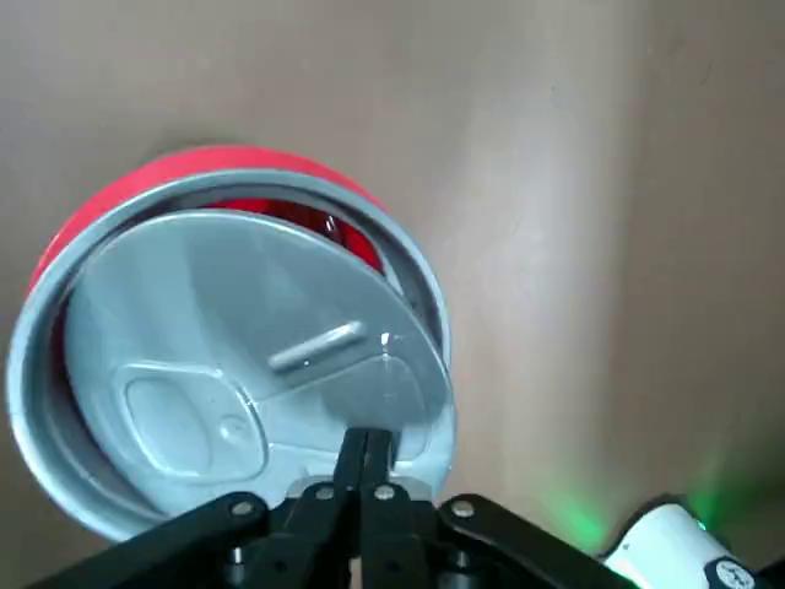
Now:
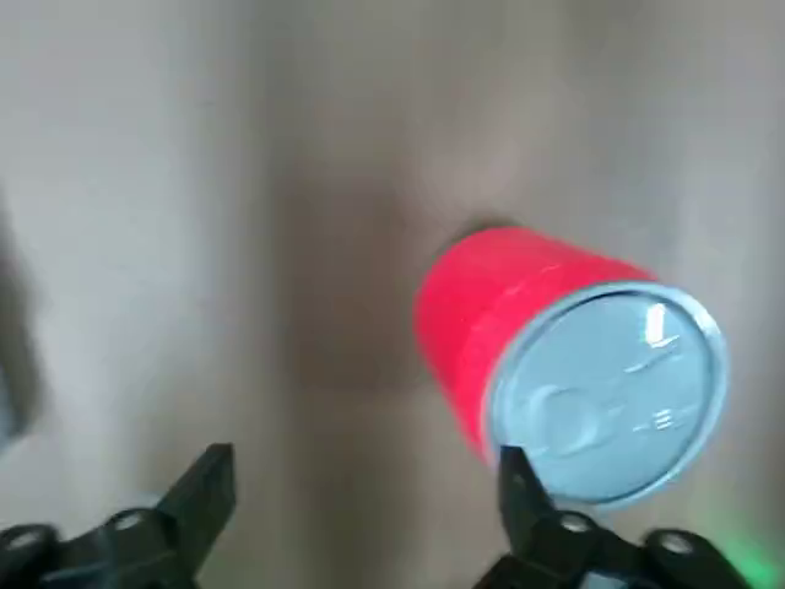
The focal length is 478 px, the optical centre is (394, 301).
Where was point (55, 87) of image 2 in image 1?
out of view
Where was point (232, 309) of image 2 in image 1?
out of view
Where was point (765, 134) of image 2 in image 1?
[539, 45]
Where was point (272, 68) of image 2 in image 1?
out of view
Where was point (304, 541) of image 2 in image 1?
out of view
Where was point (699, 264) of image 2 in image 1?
[479, 205]
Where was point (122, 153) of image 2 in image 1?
out of view
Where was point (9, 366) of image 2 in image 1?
out of view
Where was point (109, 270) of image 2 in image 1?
out of view
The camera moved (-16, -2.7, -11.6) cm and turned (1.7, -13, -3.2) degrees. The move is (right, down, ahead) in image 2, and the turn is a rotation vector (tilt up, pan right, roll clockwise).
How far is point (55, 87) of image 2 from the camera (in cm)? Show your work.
In image 1: out of view, so can't triangulate
Estimated depth ≈ 39.9 cm
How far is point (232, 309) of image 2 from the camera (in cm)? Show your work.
In image 1: out of view, so can't triangulate
Estimated depth ≈ 46.8 cm
